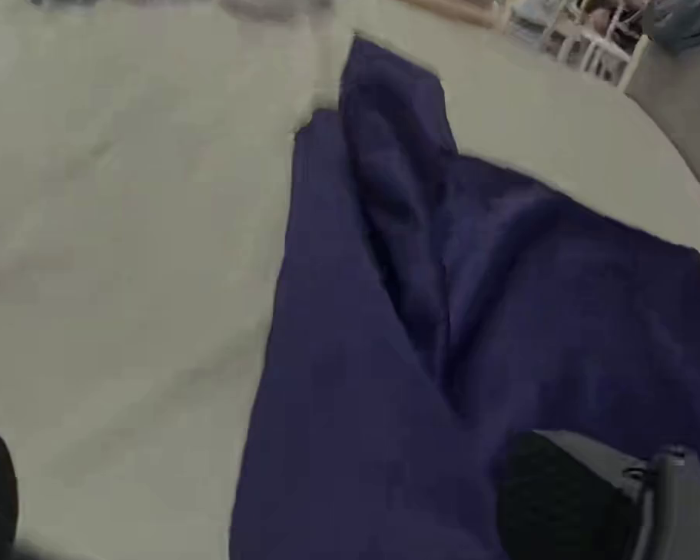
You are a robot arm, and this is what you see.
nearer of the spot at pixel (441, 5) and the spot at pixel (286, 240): The spot at pixel (286, 240).
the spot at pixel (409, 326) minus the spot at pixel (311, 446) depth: 7.4 cm.
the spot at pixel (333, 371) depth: 28.7 cm.
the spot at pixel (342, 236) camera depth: 35.8 cm.
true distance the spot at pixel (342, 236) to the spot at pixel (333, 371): 11.9 cm.
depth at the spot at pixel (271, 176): 39.9 cm.
